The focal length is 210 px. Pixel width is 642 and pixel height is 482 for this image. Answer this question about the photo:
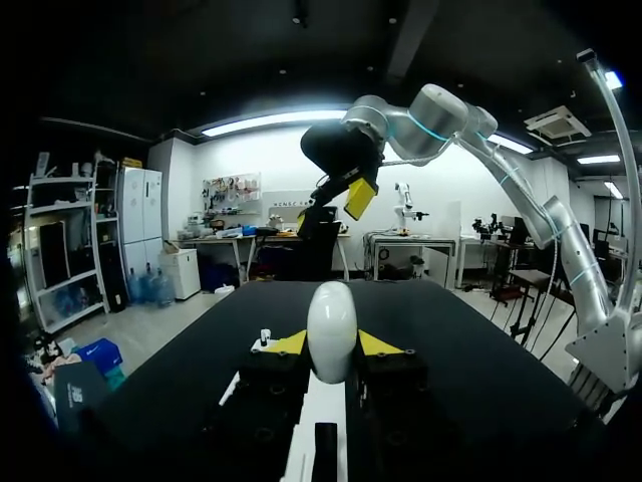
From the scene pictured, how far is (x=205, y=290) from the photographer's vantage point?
8.407ft

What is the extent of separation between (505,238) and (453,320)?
3.053m

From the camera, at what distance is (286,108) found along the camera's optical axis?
2.469 metres

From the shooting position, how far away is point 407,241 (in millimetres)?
2224

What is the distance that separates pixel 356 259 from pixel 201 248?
8.453ft

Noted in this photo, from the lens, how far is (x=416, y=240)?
87.84 inches

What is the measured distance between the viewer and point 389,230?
2.961m

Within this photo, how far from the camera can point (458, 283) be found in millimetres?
2744

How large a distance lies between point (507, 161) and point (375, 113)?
1.606ft

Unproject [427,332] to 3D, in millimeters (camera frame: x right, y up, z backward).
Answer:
(189, -164, -383)

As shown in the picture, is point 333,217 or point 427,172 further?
point 427,172

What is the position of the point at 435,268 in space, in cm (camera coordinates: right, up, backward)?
(158.7, -24.9, -309.3)

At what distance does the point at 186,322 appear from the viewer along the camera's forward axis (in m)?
1.657

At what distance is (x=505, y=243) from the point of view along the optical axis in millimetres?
2057

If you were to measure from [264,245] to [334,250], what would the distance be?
3.427 feet

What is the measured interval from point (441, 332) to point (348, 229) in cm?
281.0

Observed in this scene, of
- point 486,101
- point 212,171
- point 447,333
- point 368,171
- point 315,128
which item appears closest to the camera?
point 368,171

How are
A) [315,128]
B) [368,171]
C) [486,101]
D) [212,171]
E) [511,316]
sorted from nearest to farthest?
[368,171]
[315,128]
[511,316]
[486,101]
[212,171]

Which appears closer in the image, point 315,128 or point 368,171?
point 368,171

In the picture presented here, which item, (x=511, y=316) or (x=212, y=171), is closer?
(x=511, y=316)

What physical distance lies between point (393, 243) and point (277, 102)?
2581 mm

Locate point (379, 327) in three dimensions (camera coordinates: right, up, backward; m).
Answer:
(0.092, -0.157, -0.419)

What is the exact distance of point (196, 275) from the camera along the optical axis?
8.011 ft
